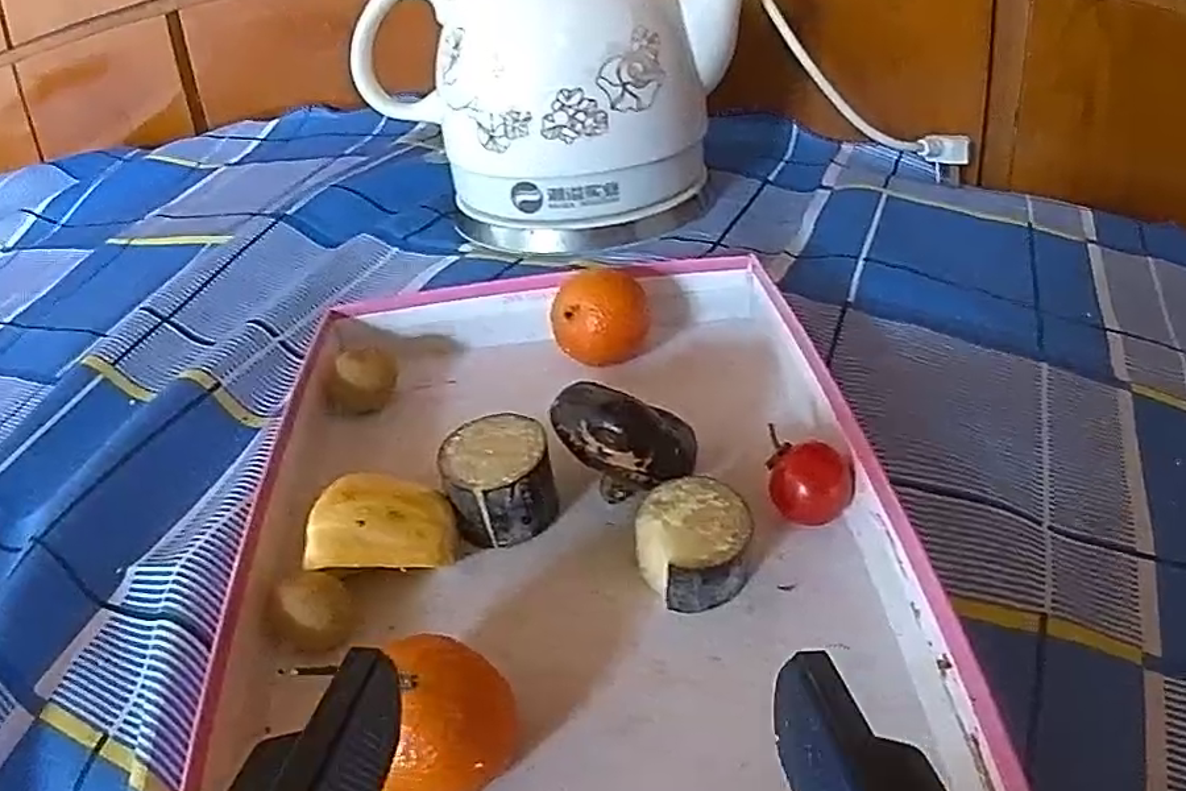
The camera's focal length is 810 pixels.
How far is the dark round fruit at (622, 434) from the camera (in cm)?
24.4
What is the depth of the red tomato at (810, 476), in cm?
24.7
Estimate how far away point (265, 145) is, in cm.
65.5
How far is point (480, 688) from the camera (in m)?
0.179
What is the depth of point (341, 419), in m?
0.309
